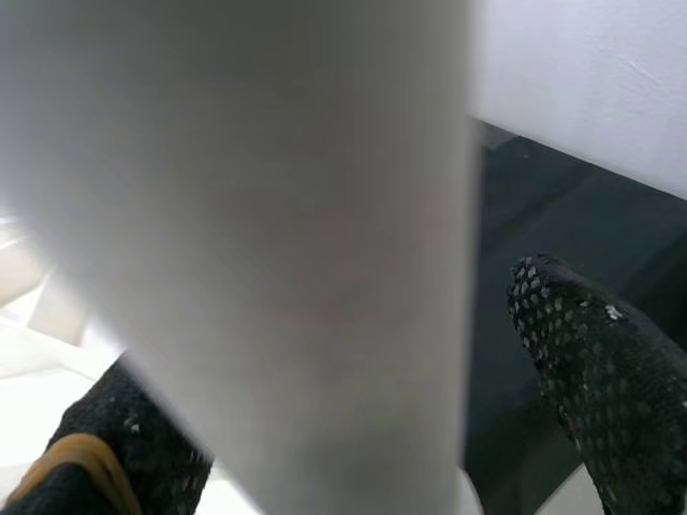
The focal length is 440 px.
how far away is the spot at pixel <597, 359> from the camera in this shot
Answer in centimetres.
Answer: 7.0
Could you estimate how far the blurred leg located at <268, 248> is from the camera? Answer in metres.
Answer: 0.044
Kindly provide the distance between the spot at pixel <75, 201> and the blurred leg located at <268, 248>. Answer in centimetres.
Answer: 4.9
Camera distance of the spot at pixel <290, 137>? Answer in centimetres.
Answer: 6.5
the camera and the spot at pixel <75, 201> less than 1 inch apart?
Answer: no
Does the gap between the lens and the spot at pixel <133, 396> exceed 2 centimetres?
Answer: yes
